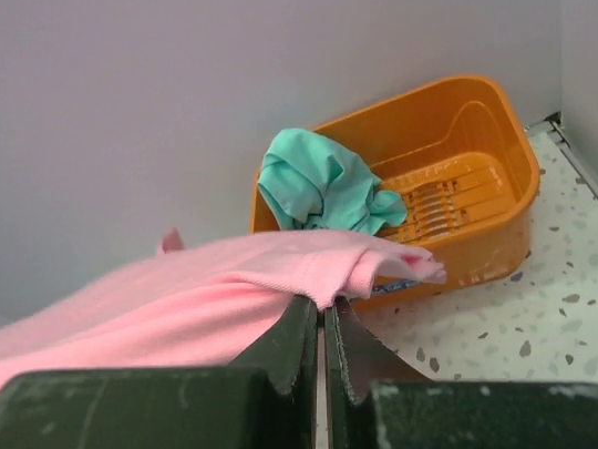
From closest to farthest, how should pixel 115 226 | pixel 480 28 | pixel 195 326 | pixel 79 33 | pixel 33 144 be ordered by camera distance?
pixel 195 326 → pixel 79 33 → pixel 480 28 → pixel 33 144 → pixel 115 226

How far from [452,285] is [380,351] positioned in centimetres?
54.3

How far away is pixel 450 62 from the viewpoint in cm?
62.9

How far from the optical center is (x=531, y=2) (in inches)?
22.64

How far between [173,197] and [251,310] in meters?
0.635

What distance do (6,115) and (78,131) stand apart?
0.089 m

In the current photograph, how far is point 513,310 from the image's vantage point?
0.556m

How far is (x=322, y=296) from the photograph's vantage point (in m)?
0.127

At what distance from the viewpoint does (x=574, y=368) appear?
484 millimetres

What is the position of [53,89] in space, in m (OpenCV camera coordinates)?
(-0.328, -0.180, 0.607)

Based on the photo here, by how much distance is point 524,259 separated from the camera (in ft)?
1.928

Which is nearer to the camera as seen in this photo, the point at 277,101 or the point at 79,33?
the point at 79,33

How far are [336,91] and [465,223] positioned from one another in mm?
275

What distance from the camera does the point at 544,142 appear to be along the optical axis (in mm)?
684

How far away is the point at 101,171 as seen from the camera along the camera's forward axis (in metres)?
0.712

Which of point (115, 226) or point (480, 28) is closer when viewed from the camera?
point (480, 28)

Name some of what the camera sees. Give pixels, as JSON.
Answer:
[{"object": "pink shirt", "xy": [184, 292]}]

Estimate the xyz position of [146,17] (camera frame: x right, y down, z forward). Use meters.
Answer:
(-0.186, -0.253, 0.552)
